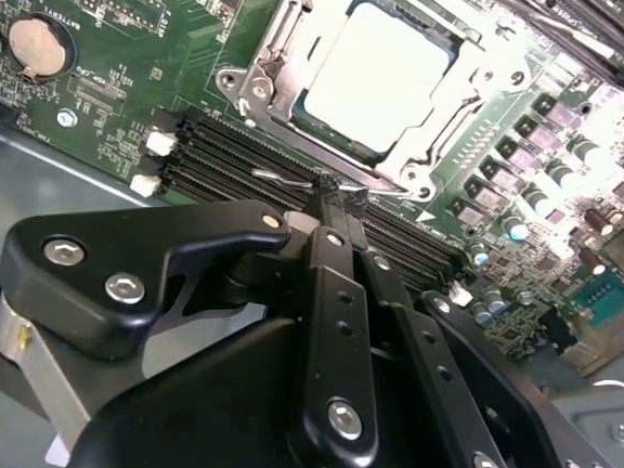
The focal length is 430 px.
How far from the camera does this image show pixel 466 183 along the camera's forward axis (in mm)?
187

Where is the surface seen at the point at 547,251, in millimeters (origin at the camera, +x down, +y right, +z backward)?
(8, 111, -206)

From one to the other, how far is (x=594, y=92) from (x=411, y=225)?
8.6 centimetres

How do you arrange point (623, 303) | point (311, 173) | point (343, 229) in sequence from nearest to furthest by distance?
1. point (343, 229)
2. point (311, 173)
3. point (623, 303)

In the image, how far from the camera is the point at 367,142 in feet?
0.555

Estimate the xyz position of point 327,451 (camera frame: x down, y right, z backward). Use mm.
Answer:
(29, 2, -58)

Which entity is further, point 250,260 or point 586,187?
point 586,187

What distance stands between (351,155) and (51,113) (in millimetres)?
124

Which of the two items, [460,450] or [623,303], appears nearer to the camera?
[460,450]

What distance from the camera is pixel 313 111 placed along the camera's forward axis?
0.163 meters

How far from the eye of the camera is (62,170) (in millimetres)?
176

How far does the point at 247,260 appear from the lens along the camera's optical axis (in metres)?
0.105

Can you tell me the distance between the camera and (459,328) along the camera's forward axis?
0.110 meters

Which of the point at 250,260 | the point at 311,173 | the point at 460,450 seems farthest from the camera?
the point at 311,173

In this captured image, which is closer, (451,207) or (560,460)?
(560,460)

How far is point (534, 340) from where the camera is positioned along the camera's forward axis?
0.233 meters

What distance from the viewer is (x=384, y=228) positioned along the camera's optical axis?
0.196 m

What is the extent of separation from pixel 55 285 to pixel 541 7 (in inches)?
6.65

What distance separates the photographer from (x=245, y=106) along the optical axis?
0.543 ft

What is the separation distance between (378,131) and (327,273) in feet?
0.286

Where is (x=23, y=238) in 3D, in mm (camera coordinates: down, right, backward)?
(1, -48, -70)

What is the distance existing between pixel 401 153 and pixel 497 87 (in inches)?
1.66

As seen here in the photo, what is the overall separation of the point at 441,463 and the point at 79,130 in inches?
7.04
